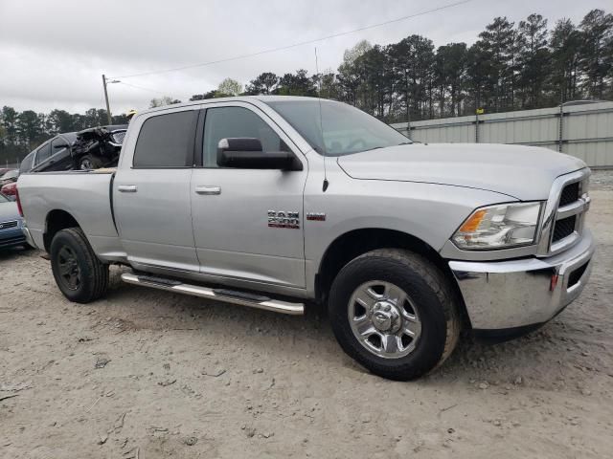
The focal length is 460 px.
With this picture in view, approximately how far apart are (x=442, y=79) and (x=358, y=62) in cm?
811

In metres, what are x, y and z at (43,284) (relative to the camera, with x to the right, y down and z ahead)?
(-3.44, 0.72, 6.02)

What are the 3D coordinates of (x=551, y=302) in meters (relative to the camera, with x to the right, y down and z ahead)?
(1.36, 0.41, 2.55)

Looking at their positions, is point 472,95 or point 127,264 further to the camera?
point 472,95

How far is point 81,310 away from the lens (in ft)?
15.9

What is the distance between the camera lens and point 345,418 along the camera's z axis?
2650mm

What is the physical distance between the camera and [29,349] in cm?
389

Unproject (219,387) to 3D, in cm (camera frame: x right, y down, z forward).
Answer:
(-58, 106, 308)

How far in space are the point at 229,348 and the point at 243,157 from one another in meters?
1.58

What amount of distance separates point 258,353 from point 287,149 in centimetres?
158

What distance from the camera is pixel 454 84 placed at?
136ft

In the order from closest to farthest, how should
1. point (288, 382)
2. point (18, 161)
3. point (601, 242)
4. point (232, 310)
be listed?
point (288, 382)
point (232, 310)
point (601, 242)
point (18, 161)

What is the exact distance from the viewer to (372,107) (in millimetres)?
28875

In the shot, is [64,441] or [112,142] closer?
[64,441]

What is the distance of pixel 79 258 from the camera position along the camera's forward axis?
4789 millimetres

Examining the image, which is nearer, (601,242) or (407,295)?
(407,295)

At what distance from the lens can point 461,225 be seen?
253 centimetres

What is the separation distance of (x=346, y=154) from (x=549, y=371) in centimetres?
196

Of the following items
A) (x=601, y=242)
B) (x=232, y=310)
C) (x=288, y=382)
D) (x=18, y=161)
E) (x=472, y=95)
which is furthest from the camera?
(x=18, y=161)

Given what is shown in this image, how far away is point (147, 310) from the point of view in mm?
4719

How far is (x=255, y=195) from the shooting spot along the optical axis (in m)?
3.32

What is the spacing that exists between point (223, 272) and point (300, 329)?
83cm

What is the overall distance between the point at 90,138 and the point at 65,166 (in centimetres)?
140
